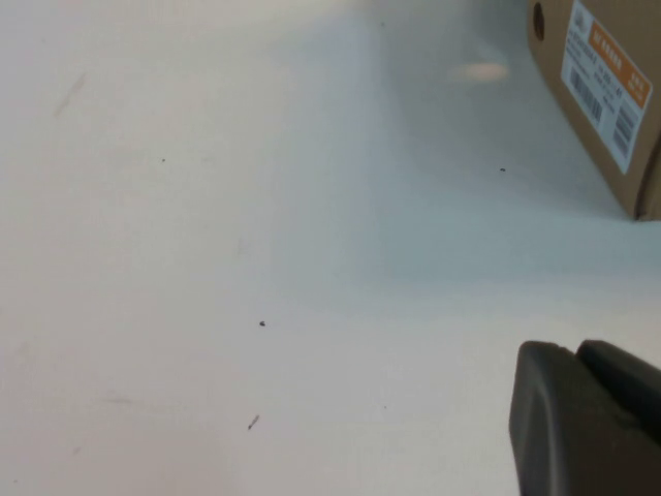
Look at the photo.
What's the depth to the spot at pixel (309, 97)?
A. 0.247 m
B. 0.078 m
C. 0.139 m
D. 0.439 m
D.
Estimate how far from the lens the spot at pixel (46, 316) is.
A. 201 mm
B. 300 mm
B.
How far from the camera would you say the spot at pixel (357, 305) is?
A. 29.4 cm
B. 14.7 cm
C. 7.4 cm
A.
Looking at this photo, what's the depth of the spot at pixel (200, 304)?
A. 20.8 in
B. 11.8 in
B.
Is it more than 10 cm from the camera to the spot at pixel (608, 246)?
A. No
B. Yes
B.
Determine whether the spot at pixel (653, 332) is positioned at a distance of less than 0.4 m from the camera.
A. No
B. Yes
B.
